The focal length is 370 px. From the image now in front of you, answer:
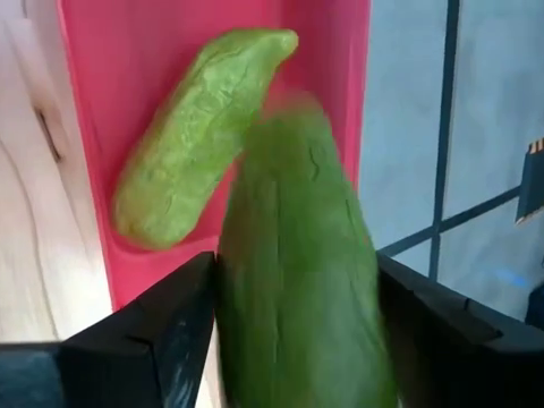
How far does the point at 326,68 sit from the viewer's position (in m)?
0.191

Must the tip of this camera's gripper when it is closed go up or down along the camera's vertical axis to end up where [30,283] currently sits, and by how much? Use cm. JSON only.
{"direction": "down", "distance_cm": 2.2}

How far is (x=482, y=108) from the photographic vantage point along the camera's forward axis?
170.0cm

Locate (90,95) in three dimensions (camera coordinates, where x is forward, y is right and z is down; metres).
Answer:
(0.172, -0.087, -0.052)

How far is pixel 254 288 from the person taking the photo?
0.082 meters

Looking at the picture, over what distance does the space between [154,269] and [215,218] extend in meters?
0.048

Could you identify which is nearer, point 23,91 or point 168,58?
point 23,91

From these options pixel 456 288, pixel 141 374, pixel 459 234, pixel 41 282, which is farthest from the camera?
pixel 456 288

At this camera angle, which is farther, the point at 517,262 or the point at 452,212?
the point at 517,262

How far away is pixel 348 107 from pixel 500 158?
6.746 feet

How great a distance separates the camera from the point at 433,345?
0.238ft

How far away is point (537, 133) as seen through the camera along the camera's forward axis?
201.6cm

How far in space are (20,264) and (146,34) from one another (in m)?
0.131

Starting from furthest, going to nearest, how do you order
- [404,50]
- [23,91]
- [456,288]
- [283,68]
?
[456,288] > [404,50] > [283,68] > [23,91]

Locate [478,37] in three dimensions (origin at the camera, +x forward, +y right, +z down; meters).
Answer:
(1.552, 0.853, -0.687)

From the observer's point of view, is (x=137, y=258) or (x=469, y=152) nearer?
(x=137, y=258)

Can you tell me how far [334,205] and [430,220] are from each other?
1.810 metres

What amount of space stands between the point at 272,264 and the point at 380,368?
30 mm

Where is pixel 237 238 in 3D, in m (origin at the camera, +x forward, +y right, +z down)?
(0.090, -0.009, 0.008)

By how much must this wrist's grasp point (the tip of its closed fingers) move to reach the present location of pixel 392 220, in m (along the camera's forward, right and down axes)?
(1.494, 0.509, 0.051)

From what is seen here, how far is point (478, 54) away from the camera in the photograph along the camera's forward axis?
1583 mm

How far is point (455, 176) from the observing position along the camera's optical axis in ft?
5.731

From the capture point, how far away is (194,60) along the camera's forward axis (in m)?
0.162

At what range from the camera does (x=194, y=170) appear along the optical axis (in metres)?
0.167

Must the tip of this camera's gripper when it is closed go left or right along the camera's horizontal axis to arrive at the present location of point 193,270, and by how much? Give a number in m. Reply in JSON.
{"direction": "left", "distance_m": 0.025}

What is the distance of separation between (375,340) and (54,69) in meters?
0.173

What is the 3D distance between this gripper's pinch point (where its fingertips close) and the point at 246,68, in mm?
100
